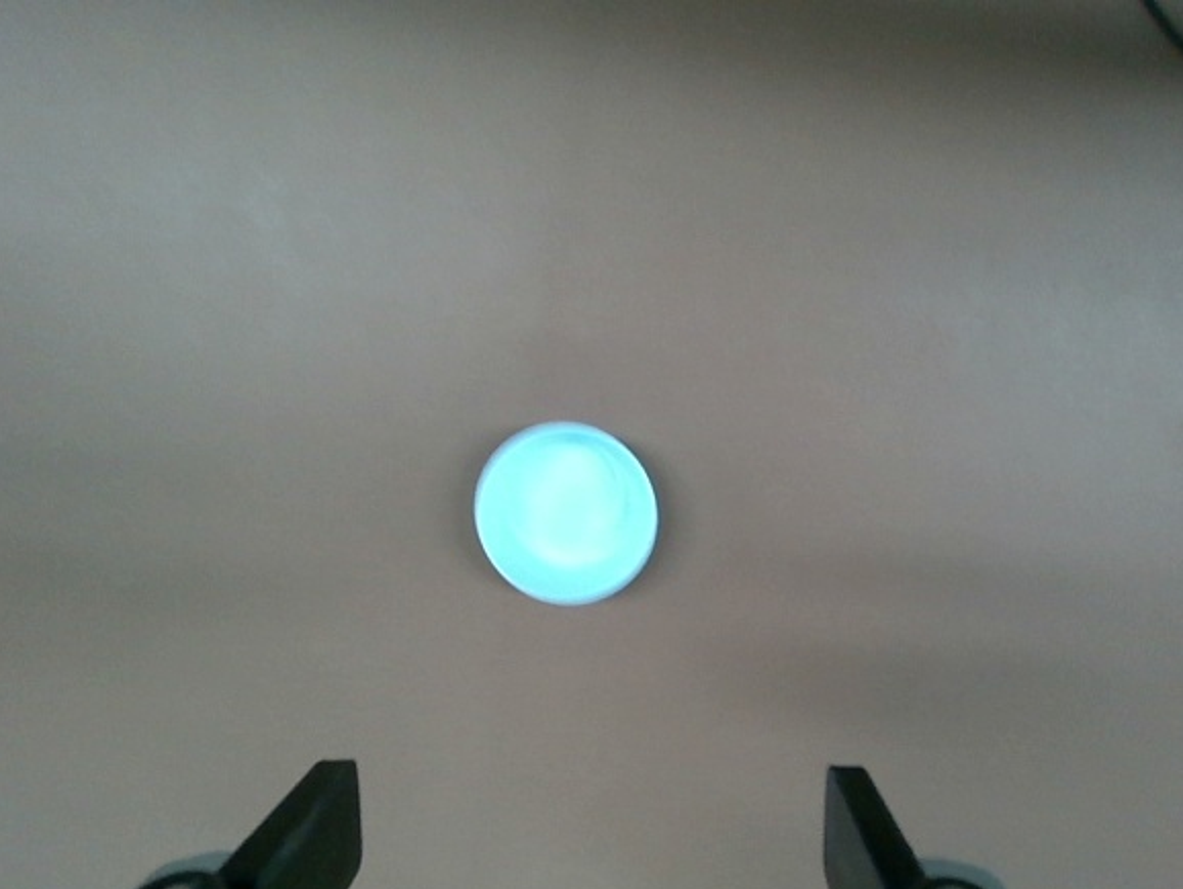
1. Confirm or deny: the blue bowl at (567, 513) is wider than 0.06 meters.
Yes
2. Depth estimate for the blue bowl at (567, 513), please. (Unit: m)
0.560
